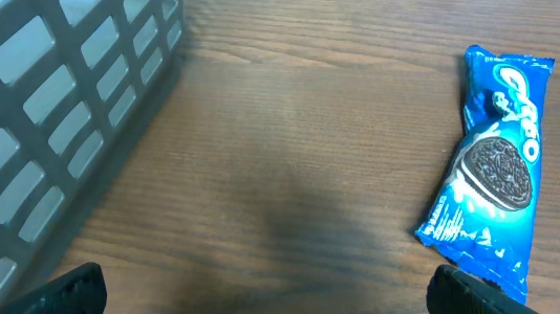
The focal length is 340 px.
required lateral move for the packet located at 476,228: right
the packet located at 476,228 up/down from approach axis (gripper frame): down 4.2 centimeters
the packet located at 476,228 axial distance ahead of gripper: 8.0 centimeters
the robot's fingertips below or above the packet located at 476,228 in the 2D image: below
